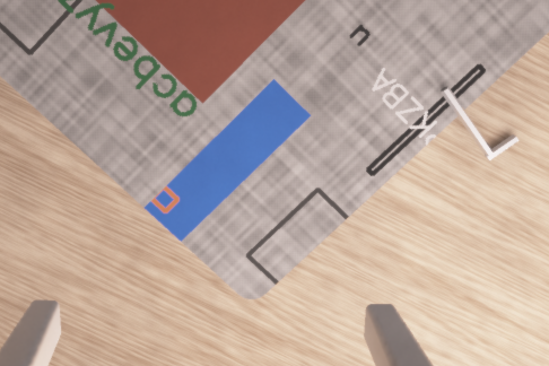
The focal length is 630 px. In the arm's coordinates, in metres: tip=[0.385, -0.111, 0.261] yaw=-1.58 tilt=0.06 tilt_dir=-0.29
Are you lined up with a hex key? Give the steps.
Hex key: pixel (475, 130)
Spot straight below the gripper: (204, 93)
Gap right in the image: about 0.187 m
Gap up in the image: about -0.025 m
Image right, in the arm's axes = (cos(yaw), sin(yaw)) = (cos(-1.58), sin(-1.58)) = (-0.009, -1.000)
Image up, in the arm's axes = (-sin(yaw), cos(yaw)) = (1.000, -0.009)
Move = gap right * image right + gap up * image up = 0.187 * (-0.009, -1.000) + (-0.025) * (1.000, -0.009) = (-0.027, -0.187) m
Goal = tip + move = (0.385, -0.111) + (-0.027, -0.187) = (0.358, -0.298) m
Length of the move = sqrt((-0.027)^2 + (-0.187)^2) = 0.189 m
Lined up (within 0.02 m)? 0.189 >= 0.02, so no
